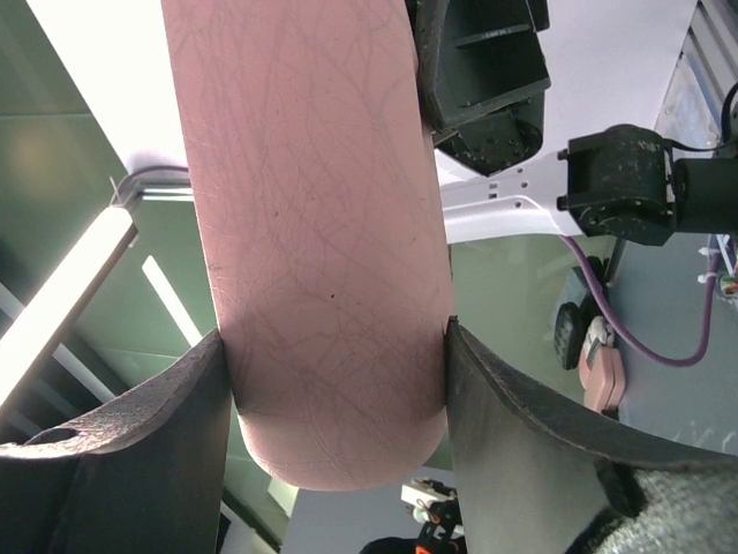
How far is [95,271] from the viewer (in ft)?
2.713

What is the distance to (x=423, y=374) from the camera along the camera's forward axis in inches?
5.05

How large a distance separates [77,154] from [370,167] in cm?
142.9

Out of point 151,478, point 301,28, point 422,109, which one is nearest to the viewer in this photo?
point 151,478

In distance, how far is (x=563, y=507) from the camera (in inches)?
2.53

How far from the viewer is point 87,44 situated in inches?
29.84

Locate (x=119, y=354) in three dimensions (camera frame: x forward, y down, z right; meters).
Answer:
(2.195, 0.352, -1.132)

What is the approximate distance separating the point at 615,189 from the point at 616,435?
376 mm

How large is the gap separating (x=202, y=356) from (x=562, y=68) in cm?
70.2

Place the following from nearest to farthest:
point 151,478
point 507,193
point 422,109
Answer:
point 151,478 → point 422,109 → point 507,193

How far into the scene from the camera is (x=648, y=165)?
40.1 centimetres

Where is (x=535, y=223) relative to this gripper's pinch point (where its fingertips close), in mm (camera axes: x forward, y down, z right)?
(304, -65, 157)

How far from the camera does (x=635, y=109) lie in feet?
2.294

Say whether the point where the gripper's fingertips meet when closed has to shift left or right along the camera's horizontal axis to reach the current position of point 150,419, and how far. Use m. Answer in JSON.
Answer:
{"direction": "left", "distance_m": 0.027}

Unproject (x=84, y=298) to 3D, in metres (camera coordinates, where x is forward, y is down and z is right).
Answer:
(0.810, 0.036, -0.477)

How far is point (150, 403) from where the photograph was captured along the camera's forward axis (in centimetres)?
8.5

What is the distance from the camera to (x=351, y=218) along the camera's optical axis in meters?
0.115

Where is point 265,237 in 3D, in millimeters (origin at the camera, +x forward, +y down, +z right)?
(115, -9, -24)

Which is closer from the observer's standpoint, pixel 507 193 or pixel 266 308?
pixel 266 308

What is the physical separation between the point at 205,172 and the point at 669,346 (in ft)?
2.074

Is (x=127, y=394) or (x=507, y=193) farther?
(x=507, y=193)

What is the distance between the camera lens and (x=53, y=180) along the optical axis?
136.9 centimetres

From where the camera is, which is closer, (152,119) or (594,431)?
(594,431)

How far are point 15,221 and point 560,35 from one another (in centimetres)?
165.9

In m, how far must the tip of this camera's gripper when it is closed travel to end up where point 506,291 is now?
1.403

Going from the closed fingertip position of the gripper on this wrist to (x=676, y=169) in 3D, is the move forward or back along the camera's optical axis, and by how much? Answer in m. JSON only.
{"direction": "forward", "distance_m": 0.271}

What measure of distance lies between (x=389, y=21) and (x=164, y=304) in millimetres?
1903
